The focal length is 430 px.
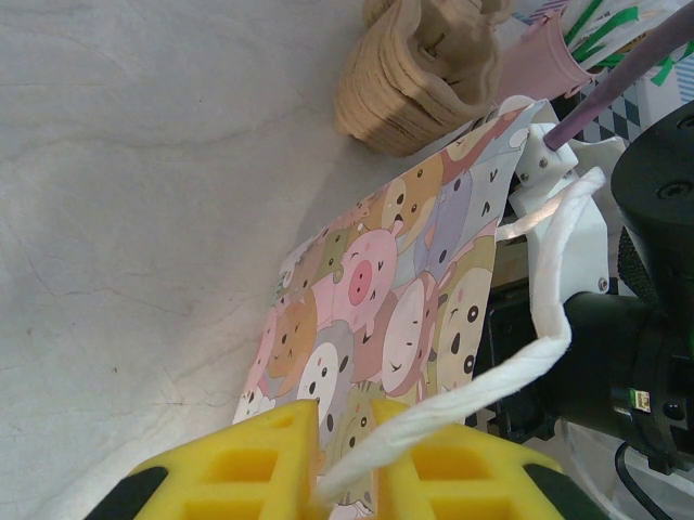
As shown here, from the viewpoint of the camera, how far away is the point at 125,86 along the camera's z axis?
348mm

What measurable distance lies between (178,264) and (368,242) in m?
0.186

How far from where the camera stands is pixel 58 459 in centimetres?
28.0

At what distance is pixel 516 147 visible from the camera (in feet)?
0.499

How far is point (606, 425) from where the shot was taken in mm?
157

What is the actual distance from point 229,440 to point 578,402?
145 millimetres

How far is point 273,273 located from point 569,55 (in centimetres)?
42.0

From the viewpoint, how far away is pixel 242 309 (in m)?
0.361

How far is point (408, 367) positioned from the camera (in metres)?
0.161

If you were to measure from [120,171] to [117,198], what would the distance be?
0.075ft

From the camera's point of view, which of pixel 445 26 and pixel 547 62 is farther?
pixel 547 62

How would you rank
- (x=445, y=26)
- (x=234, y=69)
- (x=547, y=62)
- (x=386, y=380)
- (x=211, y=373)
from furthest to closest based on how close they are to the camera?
(x=547, y=62), (x=234, y=69), (x=445, y=26), (x=211, y=373), (x=386, y=380)

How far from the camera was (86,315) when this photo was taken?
0.304 m

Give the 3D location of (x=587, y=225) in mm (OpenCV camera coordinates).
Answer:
(101, -14, 172)

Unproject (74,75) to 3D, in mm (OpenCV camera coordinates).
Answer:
(-209, -146, 331)

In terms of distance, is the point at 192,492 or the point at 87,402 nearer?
the point at 192,492

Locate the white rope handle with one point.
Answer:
(548, 325)

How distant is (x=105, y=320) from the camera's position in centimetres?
31.0
